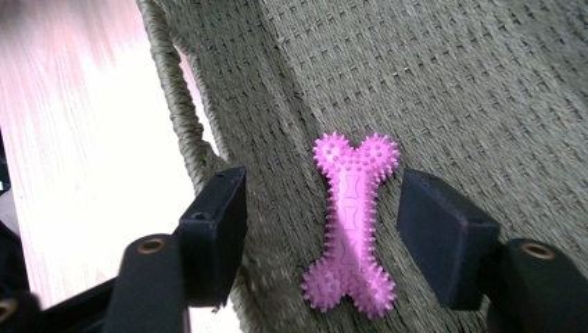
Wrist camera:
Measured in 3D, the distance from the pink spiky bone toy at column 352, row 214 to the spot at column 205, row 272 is 13.1 centimetres.
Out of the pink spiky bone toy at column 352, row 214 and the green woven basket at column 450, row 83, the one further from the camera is the green woven basket.
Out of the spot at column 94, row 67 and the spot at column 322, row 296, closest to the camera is the spot at column 322, row 296.
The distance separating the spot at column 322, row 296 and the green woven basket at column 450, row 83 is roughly 17.6 centimetres.
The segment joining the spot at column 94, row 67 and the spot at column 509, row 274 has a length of 36.9 centimetres.
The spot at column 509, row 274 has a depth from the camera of 6.1 centimetres.
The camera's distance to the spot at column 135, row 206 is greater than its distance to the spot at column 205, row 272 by 19.1 centimetres.
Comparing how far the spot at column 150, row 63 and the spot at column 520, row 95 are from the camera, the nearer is the spot at column 520, row 95.
